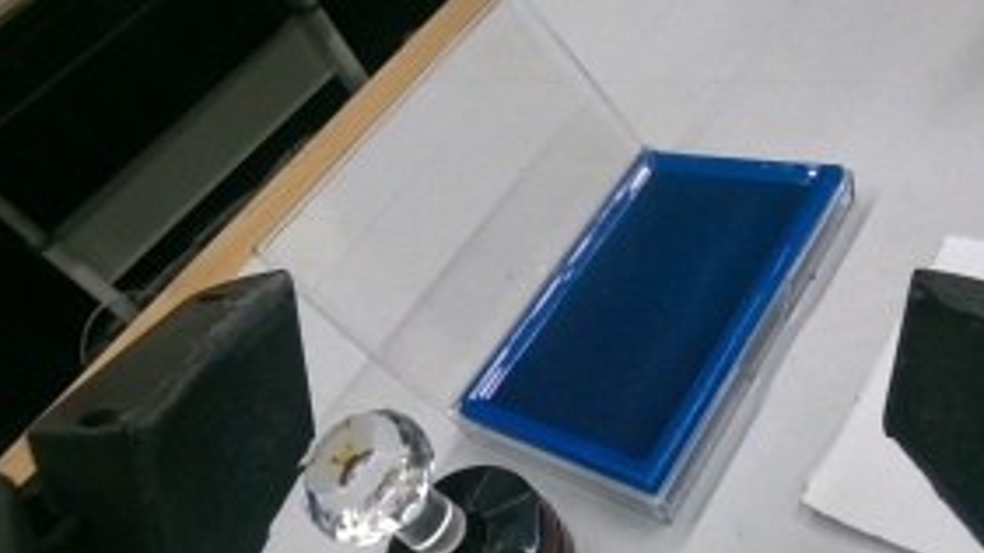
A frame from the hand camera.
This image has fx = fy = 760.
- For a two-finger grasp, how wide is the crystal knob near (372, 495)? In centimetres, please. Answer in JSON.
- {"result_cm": 2.9}
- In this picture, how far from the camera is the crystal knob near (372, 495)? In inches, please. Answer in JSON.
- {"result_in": 6.9}
